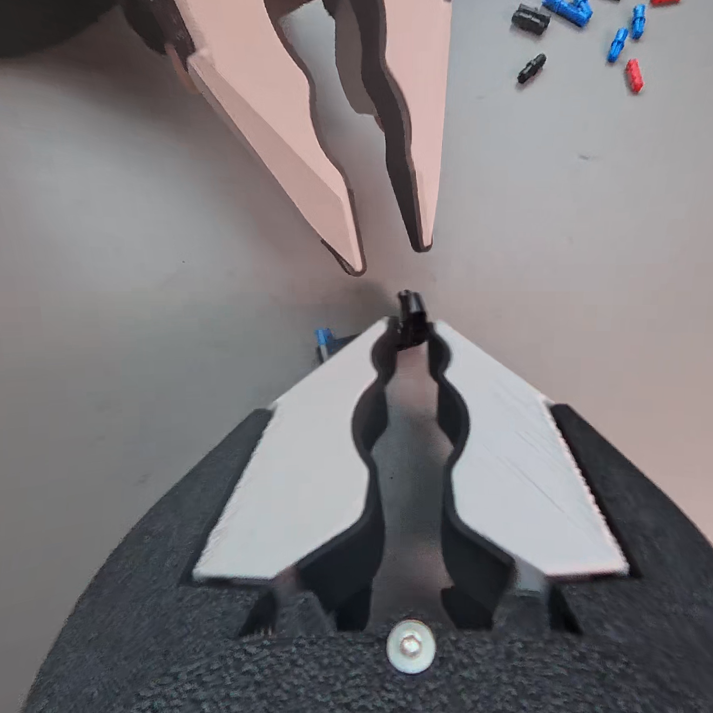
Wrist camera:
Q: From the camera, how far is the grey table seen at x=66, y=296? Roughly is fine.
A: approx. 18 centimetres
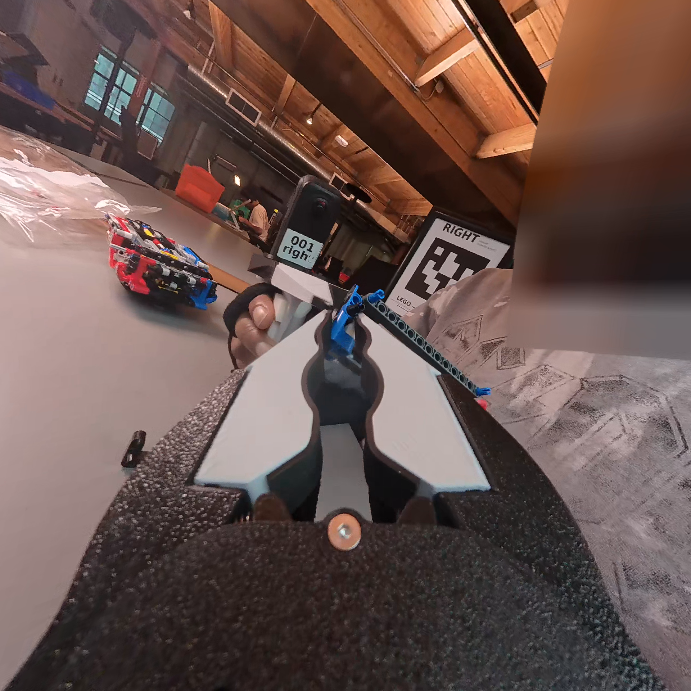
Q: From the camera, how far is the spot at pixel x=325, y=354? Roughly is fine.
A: approx. 14 centimetres
